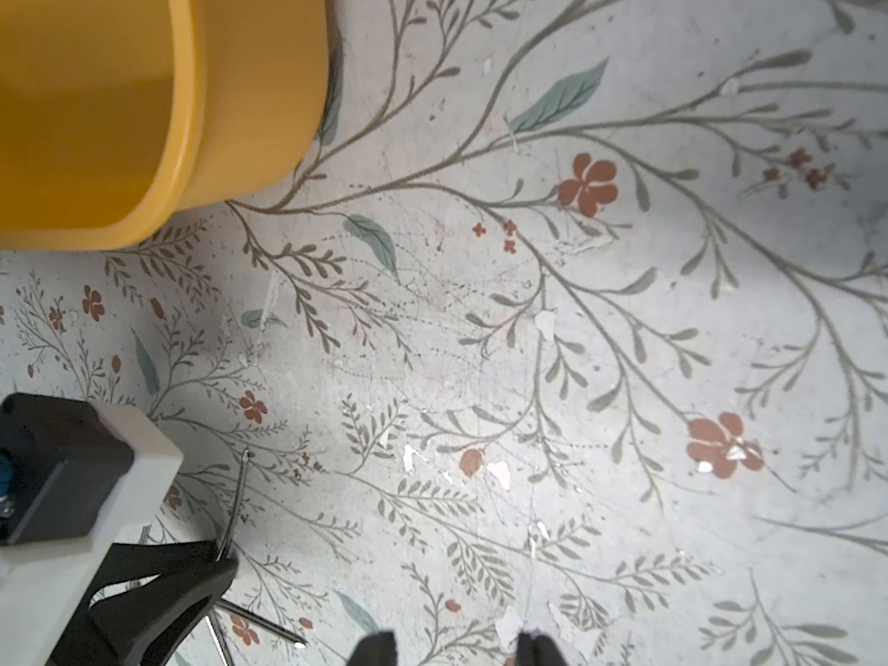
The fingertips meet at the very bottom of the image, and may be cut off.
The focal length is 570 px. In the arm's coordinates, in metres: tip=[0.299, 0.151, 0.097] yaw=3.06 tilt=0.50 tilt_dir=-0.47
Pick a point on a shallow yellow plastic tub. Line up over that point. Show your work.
Shallow yellow plastic tub: at (39, 28)
Spot straight below the gripper: (600, 440)
Error right in the picture ≈ -0.241 m
Error up in the picture ≈ 0.126 m
Picture right, in the arm's axes = (cos(yaw), sin(yaw)) = (cos(3.06), sin(3.06)) = (-0.997, 0.082)
Picture up, in the arm's axes = (-sin(yaw), cos(yaw)) = (-0.082, -0.997)
Move = error right * picture right + error up * picture up = -0.241 * (-0.997, 0.082) + 0.126 * (-0.082, -0.997) = (0.230, -0.145) m
Target = tip + move = (0.299, 0.151) + (0.230, -0.145) = (0.529, 0.006) m
Distance to move = sqrt(0.230^2 + (-0.145)^2) = 0.272 m
Lined up before moving (within 0.02 m)? 0.272 >= 0.02, so no
